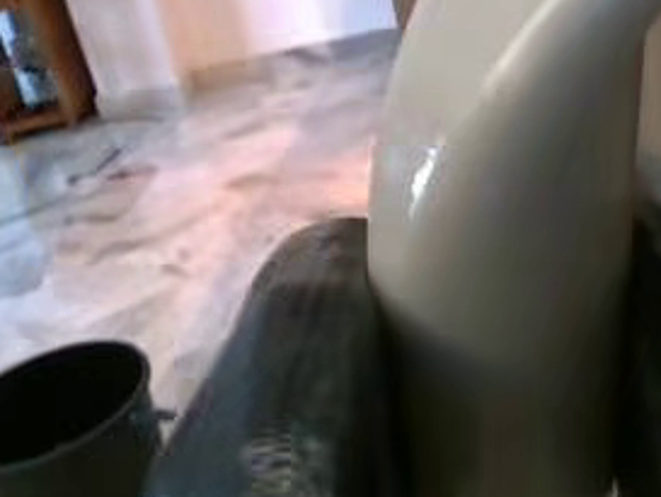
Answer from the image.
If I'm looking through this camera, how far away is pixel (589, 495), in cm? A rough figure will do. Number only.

8

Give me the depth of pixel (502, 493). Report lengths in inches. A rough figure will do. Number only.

3

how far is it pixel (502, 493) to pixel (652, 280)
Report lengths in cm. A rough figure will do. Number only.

2

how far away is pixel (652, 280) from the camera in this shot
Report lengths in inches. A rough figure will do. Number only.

3

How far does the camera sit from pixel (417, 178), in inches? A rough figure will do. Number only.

3

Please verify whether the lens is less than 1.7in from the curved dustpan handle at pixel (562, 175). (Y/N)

N.

